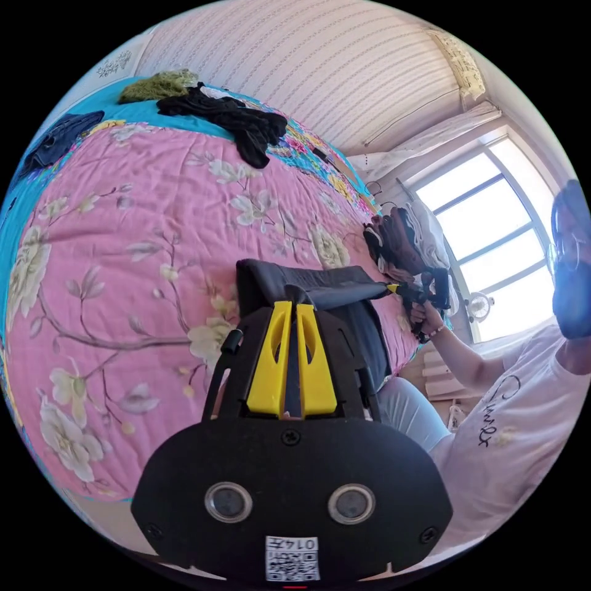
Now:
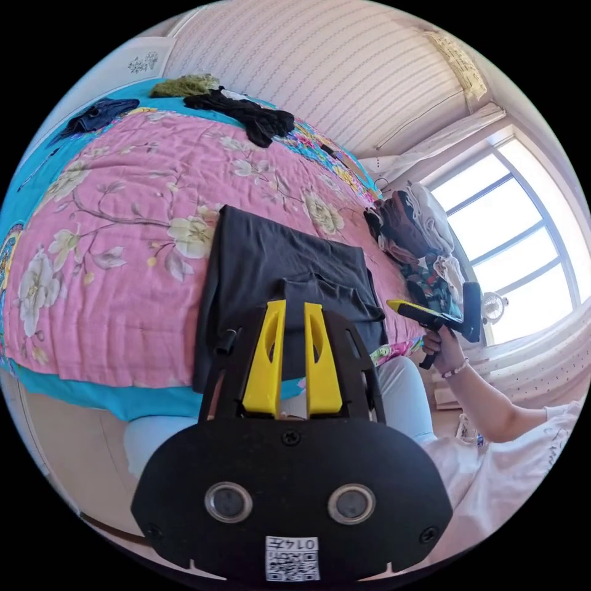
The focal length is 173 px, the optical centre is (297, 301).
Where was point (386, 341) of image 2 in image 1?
[390, 371]
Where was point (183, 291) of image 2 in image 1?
hidden
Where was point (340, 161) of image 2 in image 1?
[332, 165]
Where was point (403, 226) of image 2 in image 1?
[404, 252]
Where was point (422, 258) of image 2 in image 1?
[418, 275]
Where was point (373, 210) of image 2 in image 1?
[371, 227]
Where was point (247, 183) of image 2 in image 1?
[253, 235]
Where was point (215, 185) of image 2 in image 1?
[221, 253]
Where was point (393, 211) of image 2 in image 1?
[393, 231]
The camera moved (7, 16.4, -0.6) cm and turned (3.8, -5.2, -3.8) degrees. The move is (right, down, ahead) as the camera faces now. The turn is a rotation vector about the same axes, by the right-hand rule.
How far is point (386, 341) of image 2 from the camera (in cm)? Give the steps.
In image 1: (390, 371)
Lens distortion: too large to triangulate
Depth: about 43.3 cm
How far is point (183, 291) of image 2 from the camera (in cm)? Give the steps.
In image 1: hidden, so can't triangulate
Depth: about 19.1 cm
